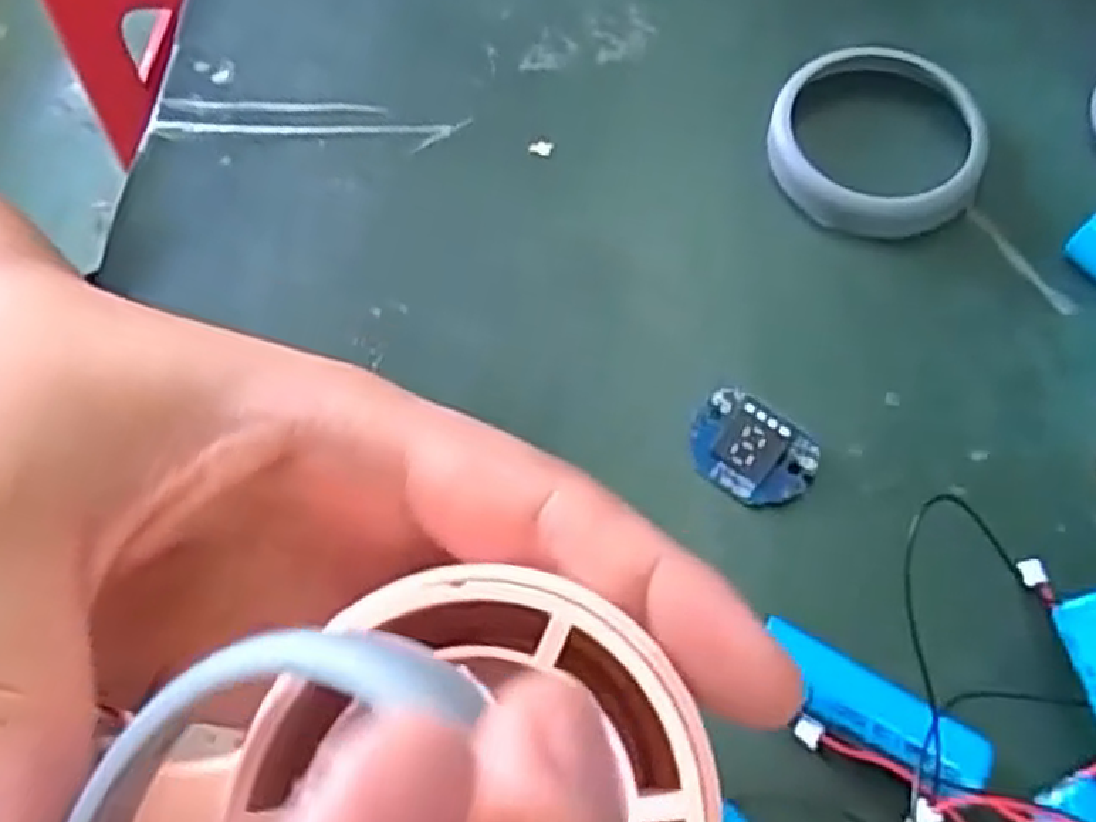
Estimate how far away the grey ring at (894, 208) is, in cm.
28.5
